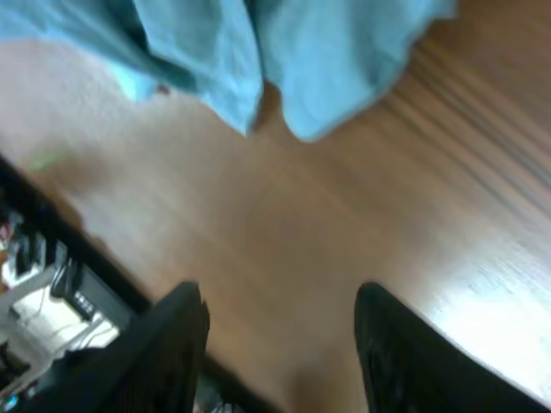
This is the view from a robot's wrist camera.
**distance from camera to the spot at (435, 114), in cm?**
I'd say 18.5 cm.

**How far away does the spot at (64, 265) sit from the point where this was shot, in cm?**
Somewhere near 43.1 cm.

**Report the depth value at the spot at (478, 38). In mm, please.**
Looks like 162 mm.

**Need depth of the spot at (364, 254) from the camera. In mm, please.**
Approximately 241 mm.

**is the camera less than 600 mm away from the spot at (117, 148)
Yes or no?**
yes

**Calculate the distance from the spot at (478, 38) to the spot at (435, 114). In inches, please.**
About 1.5 in apart.

